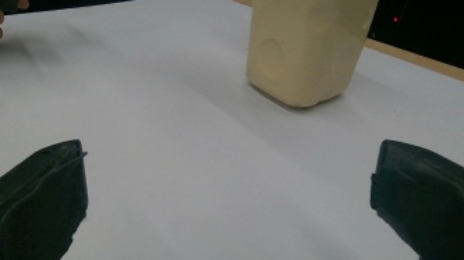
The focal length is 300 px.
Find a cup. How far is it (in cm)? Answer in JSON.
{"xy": [312, 29], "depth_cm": 22.6}
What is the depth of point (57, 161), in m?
0.07
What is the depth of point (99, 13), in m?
0.49
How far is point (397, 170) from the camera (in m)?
0.08
